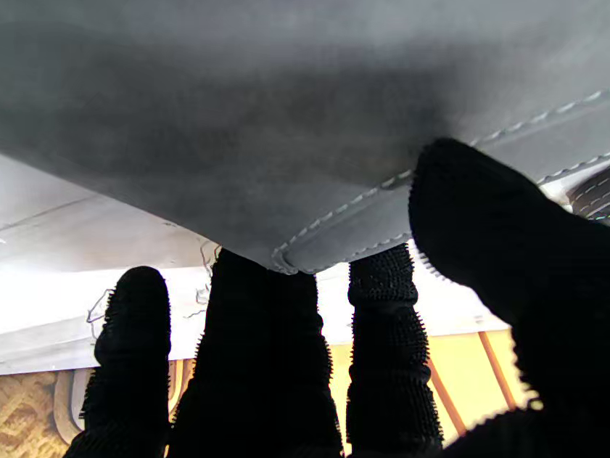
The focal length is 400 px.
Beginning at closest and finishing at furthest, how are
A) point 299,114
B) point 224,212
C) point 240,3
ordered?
point 240,3, point 299,114, point 224,212

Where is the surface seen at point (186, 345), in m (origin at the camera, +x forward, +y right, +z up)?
(0.318, -0.097, -0.094)

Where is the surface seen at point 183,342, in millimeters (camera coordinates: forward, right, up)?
(310, -96, -90)

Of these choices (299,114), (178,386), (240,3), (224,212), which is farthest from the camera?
(178,386)

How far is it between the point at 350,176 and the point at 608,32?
5.7 centimetres

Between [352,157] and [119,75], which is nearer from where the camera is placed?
[119,75]

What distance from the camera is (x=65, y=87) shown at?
0.073 metres

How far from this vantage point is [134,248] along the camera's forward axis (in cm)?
13.9

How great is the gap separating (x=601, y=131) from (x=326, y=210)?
0.218ft

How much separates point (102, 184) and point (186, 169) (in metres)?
0.022

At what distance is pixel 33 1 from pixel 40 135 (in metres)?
0.031

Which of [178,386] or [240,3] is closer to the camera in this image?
[240,3]

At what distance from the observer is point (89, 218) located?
117 mm

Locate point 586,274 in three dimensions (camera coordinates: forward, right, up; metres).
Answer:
(0.054, 0.037, -0.006)

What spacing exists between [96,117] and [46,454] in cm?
38.5

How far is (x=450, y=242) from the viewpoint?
0.073 metres

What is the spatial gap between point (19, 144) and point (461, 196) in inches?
3.63

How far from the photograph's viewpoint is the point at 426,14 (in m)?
0.069

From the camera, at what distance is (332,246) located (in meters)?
0.116

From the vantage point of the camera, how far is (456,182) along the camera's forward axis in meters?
0.075

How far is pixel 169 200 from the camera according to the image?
99 mm

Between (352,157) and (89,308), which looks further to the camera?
(89,308)

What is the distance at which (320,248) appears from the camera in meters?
0.117
